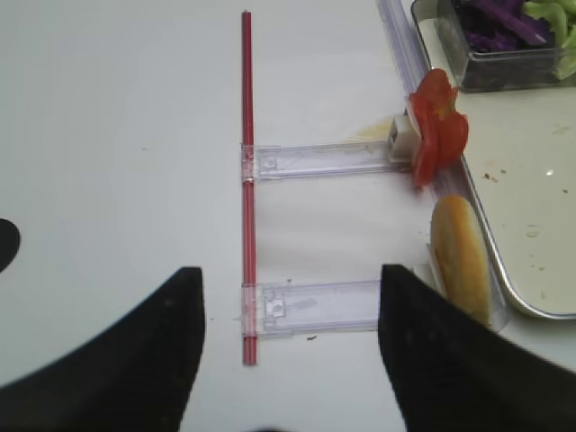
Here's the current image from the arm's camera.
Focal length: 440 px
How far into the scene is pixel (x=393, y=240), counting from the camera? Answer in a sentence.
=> Its depth is about 35.8 cm.
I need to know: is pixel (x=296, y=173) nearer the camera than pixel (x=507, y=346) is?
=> No
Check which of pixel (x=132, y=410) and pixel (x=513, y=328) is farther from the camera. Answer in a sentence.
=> Pixel (x=513, y=328) is the farther one.
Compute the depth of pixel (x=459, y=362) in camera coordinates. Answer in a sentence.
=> I'd estimate 7.1 cm.
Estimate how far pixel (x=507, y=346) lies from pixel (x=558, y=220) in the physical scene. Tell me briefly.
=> Somewhere around 33.7 cm.
